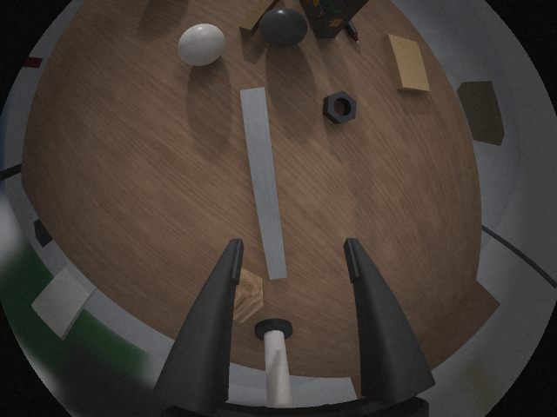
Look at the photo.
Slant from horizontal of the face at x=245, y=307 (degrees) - 0°
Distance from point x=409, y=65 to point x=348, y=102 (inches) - 5.8 in
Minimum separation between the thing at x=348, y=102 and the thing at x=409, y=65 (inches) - 3.8 in
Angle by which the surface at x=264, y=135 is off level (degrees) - 0°
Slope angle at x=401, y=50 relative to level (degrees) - 0°
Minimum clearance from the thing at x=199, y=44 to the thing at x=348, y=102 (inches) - 5.5 in
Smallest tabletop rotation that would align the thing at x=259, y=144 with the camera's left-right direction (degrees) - 84°
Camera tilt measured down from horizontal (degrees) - 67°
